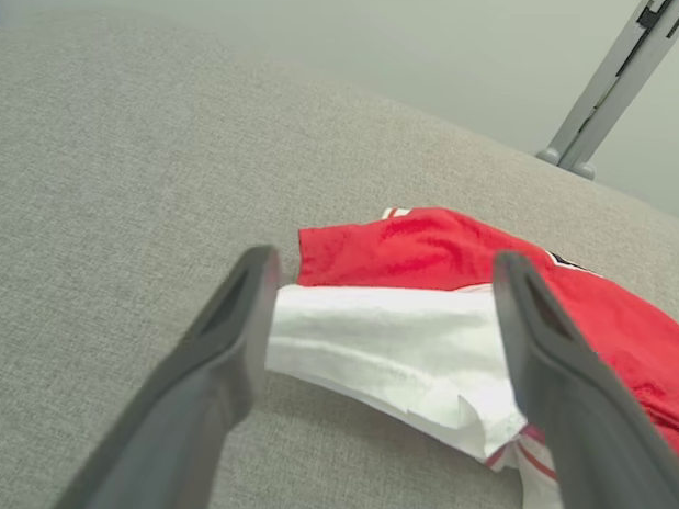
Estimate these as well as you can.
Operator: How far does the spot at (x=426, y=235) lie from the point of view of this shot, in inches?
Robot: about 11.2 inches
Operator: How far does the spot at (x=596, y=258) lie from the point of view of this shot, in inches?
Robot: about 15.7 inches
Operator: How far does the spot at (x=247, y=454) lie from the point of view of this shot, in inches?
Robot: about 8.9 inches
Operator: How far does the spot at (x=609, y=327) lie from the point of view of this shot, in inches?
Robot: about 10.0 inches
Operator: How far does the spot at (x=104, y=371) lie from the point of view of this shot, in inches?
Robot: about 9.1 inches
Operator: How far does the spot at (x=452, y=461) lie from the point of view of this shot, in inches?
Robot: about 9.7 inches
